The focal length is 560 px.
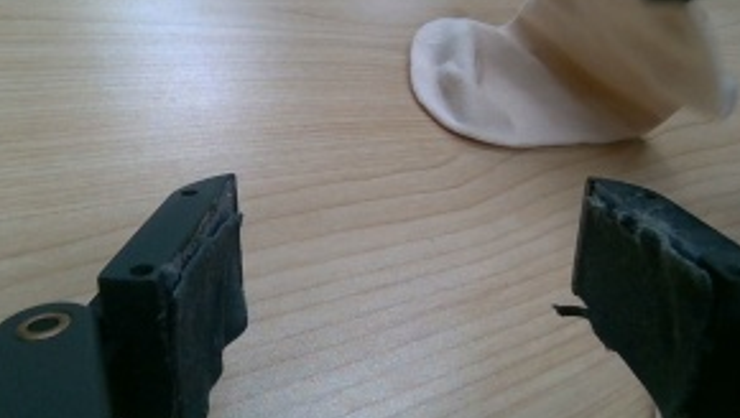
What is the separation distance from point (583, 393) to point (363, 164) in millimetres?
90

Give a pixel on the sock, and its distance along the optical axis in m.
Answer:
[526,93], 0.236 m

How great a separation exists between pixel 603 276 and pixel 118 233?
0.11m

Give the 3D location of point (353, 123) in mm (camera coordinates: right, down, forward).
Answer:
(-6, -29, 189)

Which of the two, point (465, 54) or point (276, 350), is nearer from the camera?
point (276, 350)

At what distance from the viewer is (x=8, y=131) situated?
0.15 metres

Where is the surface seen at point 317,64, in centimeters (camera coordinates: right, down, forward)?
(-2.0, -5.4, 20.7)

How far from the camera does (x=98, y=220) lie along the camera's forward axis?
0.444ft

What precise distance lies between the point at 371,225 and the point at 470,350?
0.04m

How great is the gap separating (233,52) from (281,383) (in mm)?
126

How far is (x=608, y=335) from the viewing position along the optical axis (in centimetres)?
9.4

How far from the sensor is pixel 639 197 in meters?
0.09

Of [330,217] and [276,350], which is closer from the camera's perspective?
[276,350]

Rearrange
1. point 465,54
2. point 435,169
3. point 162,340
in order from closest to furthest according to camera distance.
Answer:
point 162,340
point 435,169
point 465,54

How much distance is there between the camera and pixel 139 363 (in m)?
0.07

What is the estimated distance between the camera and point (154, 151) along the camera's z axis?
156mm

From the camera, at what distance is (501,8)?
0.29 meters

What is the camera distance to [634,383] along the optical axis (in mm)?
148
